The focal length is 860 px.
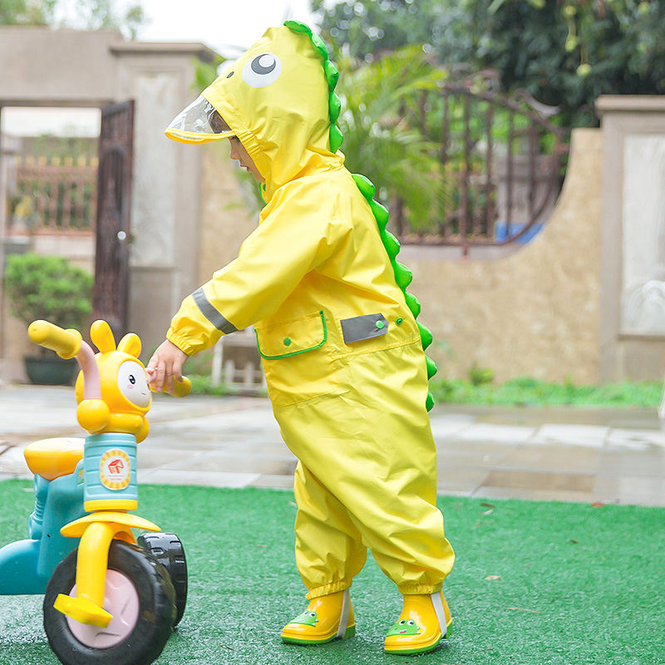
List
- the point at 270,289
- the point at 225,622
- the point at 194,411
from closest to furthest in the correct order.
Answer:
1. the point at 270,289
2. the point at 225,622
3. the point at 194,411

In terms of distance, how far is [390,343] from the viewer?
1.84 meters

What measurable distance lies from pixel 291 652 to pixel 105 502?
1.79 feet

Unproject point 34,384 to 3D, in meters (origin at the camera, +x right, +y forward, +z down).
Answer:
(-3.19, 9.24, 0.56)

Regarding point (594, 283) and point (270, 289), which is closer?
point (270, 289)

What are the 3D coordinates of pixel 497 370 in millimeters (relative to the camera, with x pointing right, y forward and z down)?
(1734, 9062, 397)

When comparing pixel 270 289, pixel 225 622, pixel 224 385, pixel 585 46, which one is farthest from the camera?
pixel 585 46

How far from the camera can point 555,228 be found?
896 centimetres

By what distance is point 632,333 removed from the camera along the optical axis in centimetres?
873

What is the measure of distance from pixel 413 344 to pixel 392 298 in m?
0.12

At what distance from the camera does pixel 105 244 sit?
28.5 ft

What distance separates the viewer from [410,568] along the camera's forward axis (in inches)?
71.2

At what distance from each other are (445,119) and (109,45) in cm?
365

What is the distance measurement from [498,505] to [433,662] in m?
1.65

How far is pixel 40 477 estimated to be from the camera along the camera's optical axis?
1.83 m

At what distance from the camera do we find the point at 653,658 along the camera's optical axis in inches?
70.9

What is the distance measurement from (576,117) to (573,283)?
322cm

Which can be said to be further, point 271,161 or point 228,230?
point 228,230

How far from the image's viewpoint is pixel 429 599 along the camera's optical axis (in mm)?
1858

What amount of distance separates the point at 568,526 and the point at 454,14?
12088mm

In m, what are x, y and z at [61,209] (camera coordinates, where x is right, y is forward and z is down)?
(-4.85, 15.40, -2.19)

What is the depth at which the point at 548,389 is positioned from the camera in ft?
28.6

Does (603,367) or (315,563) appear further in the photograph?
(603,367)
